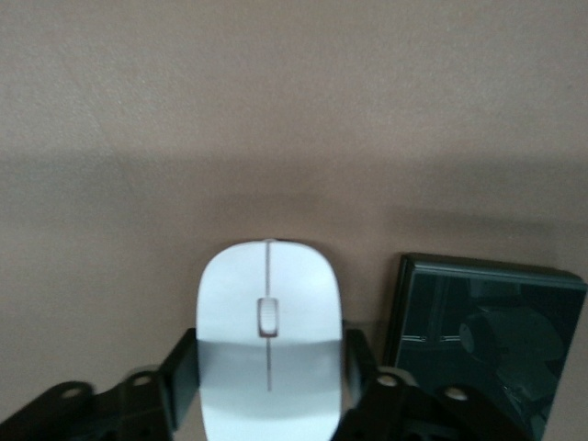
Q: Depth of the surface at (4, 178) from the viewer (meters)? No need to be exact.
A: approx. 0.14 m
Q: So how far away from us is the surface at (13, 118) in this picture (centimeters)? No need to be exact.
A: approx. 14 cm
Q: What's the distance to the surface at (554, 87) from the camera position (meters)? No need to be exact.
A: approx. 0.14 m
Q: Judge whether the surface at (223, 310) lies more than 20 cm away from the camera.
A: no
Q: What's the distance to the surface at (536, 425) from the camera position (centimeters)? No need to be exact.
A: approx. 15 cm
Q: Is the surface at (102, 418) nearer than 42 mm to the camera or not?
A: no
